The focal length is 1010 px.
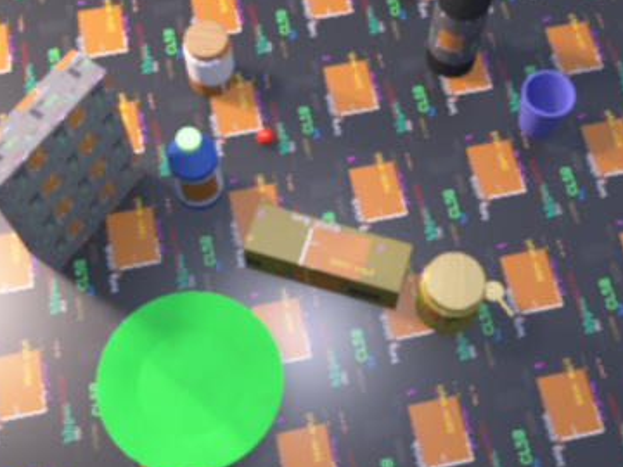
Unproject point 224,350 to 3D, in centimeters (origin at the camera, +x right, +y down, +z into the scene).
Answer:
(-11.6, 15.5, 135.5)

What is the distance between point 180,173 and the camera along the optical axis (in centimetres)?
133.8

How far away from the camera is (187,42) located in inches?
55.68

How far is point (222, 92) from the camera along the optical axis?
4.916 ft

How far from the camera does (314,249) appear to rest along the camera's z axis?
133.5cm

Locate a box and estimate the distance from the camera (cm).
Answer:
(59,161), 122.5 cm

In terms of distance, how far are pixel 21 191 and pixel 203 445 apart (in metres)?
0.394

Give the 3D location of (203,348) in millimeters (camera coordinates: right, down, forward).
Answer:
(-144, 153, 1355)

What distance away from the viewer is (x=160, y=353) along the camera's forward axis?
1.353 meters

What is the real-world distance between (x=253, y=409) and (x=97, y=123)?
41.4 cm

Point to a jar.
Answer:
(210, 57)

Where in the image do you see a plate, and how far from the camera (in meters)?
[189,383], 1.337 meters

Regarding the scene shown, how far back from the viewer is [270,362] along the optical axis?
1336mm

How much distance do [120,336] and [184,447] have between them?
17.0cm

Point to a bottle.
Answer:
[196, 170]

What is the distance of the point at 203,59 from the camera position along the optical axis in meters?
1.413

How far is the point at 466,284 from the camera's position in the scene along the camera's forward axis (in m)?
1.286

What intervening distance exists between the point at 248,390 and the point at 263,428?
5.8 cm
